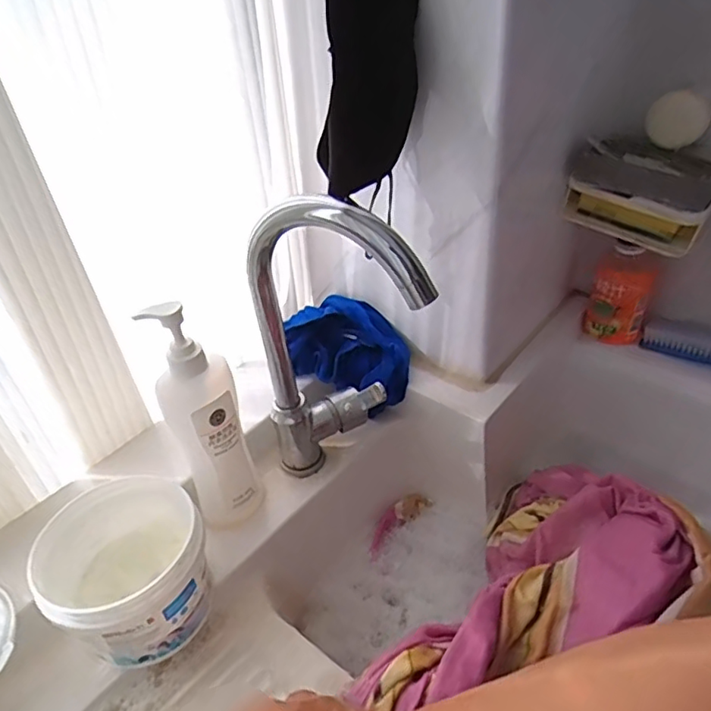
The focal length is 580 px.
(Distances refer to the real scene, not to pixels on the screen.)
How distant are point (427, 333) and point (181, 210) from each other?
31.5cm

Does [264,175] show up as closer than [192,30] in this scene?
No

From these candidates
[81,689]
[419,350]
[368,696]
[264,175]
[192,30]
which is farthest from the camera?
[419,350]

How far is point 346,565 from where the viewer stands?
2.194ft

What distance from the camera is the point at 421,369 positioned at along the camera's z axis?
27.17 inches

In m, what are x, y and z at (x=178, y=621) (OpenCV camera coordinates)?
(-0.141, 0.211, 0.465)

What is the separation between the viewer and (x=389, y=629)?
0.598 m

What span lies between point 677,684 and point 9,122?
534 mm

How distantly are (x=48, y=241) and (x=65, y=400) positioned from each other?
6.23 inches

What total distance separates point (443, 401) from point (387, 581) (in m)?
0.206

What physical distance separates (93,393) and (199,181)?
25.5 cm

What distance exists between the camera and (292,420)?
588 millimetres

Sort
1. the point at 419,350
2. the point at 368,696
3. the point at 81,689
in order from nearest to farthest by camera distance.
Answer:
the point at 368,696 < the point at 81,689 < the point at 419,350

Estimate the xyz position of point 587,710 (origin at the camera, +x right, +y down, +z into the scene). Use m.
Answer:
(0.117, 0.179, 0.295)

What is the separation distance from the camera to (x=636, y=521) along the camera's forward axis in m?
0.536

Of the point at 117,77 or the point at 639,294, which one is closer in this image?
the point at 117,77

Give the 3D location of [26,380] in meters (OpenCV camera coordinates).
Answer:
(-0.290, 0.022, 0.514)

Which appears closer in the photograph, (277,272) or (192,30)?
(192,30)

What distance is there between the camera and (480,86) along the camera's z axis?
48.9cm

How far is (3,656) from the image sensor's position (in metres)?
0.448

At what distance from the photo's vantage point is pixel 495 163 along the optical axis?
0.507 metres

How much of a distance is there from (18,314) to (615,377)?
632mm

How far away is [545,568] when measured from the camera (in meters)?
0.549
